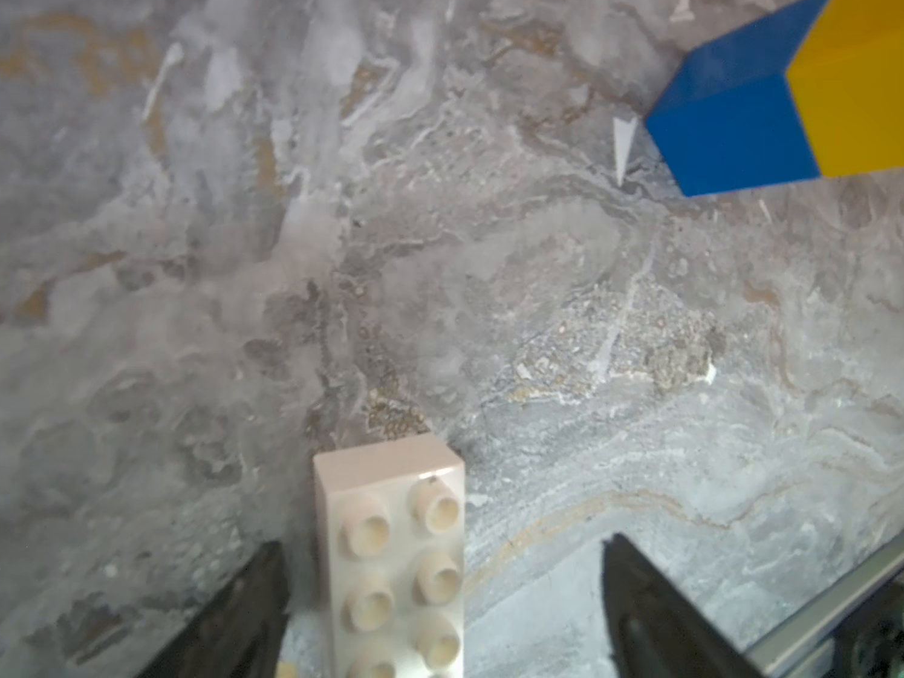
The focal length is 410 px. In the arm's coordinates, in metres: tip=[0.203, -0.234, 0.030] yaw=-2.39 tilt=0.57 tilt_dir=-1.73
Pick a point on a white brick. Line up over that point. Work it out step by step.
White brick: at (393, 554)
Where the gripper would land: (444, 552)
Error right in the picture ≈ -0.011 m
Error up in the picture ≈ 0.001 m
Picture right, in the arm's axes = (cos(yaw), sin(yaw)) = (cos(-2.39), sin(-2.39)) = (-0.731, -0.683)
Picture up, in the arm's axes = (-sin(yaw), cos(yaw)) = (0.683, -0.731)
Move = error right × picture right + error up × picture up = -0.011 × (-0.731, -0.683) + 0.001 × (0.683, -0.731) = (0.009, 0.007) m
Goal = tip + move = (0.203, -0.234) + (0.009, 0.007) = (0.212, -0.227) m
Distance to move = √(0.009² + 0.007²) = 0.011 m
Lined up to begin with (within 0.02 m)? 0.011 < 0.02, so yes
